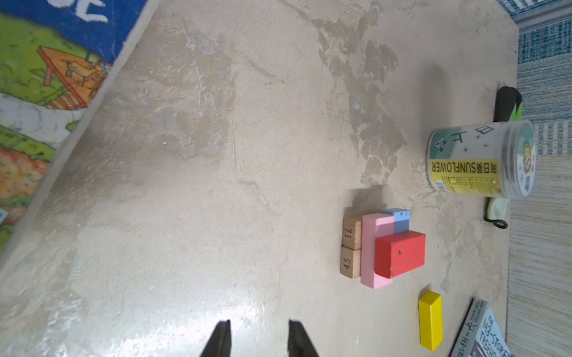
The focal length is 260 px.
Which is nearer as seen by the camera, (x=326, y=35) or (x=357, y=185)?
(x=326, y=35)

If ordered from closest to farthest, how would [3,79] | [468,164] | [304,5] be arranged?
[3,79], [304,5], [468,164]

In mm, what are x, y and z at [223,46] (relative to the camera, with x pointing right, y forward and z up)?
(-43, 169, 85)

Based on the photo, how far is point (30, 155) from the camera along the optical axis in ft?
0.28

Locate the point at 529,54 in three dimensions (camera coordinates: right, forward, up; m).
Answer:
(0.545, 0.624, 0.264)

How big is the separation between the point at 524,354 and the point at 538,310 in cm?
10.0

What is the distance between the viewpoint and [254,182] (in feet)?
0.62

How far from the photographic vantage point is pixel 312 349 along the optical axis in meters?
0.08

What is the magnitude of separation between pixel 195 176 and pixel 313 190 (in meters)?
0.11

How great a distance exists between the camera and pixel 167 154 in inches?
5.89

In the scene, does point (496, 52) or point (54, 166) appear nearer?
point (54, 166)

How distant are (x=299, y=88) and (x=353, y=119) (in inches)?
2.88

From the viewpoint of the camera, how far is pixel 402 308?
33.5cm

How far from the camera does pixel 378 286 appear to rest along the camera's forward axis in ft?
0.81

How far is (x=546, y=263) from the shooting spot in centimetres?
61.4

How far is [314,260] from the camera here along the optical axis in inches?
9.23

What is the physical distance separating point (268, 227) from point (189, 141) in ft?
0.28
